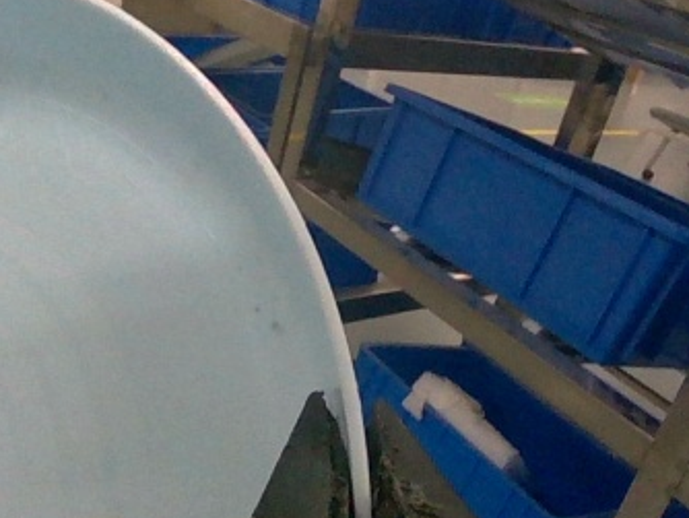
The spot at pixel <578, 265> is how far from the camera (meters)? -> 0.969m.
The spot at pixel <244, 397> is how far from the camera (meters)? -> 0.113m.
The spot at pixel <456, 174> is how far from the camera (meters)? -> 1.097m.
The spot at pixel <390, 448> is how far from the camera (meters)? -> 0.086m.
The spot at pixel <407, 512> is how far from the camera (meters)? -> 0.079m.
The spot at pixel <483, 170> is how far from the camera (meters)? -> 1.066m.
